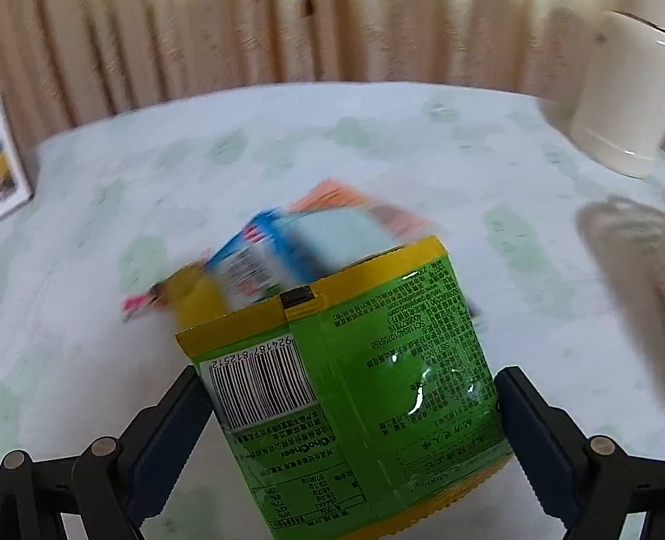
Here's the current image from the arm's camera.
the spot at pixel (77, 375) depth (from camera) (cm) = 18.2
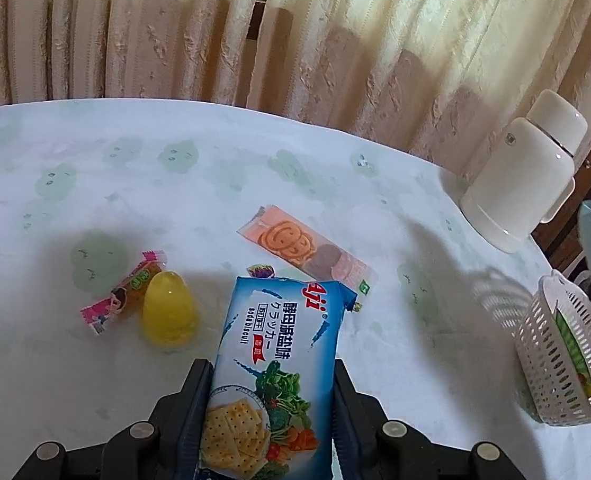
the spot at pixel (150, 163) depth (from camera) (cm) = 31.0
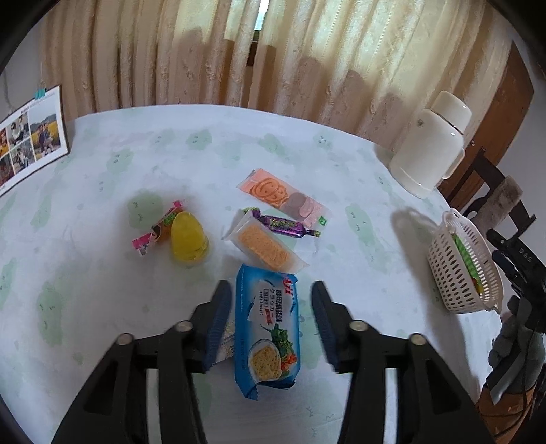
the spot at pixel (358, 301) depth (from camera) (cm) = 19.9
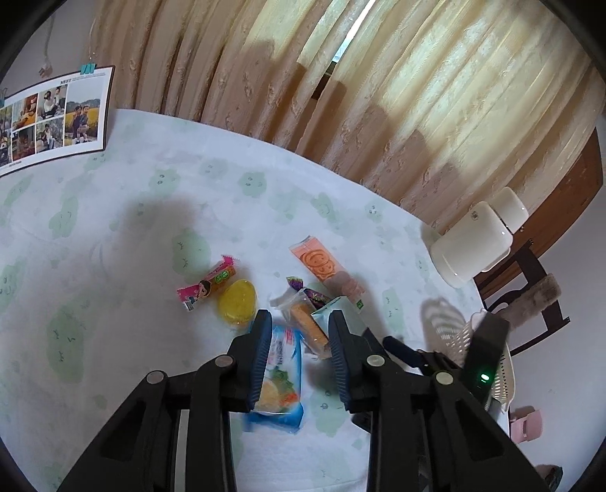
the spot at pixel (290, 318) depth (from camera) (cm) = 23.5
